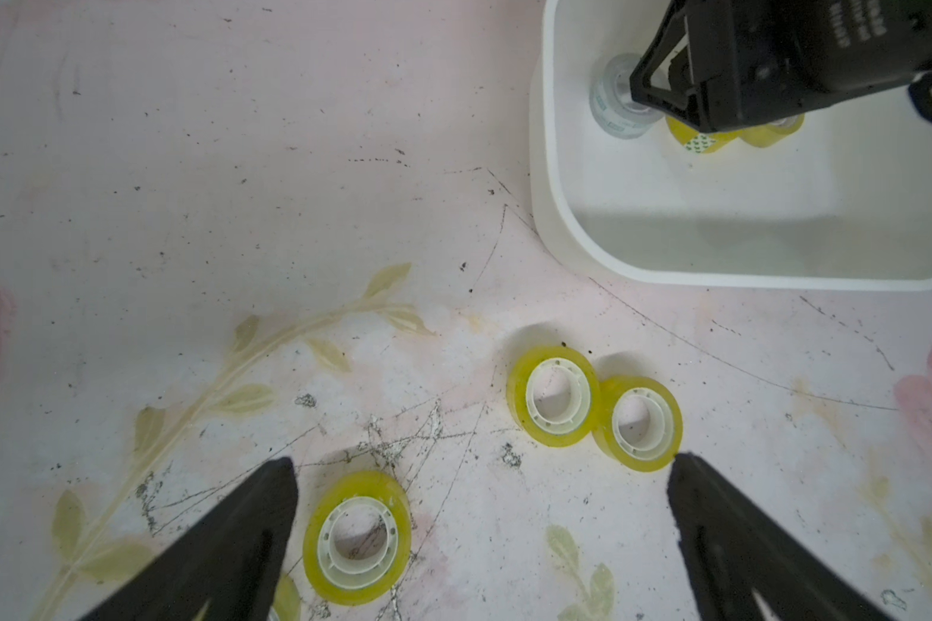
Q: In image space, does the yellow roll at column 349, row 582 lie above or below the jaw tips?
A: below
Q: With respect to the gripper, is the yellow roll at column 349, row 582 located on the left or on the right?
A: left
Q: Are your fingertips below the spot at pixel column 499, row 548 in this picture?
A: no
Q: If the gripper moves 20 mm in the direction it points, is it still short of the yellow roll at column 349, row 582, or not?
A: yes
